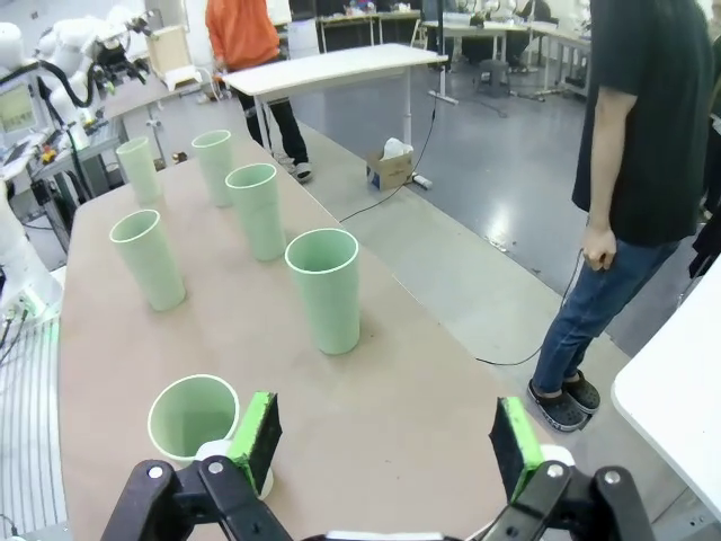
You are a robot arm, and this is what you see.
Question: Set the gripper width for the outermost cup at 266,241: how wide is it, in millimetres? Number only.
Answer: 73

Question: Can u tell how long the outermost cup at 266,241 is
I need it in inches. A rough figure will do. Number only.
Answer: 7

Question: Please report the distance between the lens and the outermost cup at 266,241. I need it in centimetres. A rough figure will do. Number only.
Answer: 71

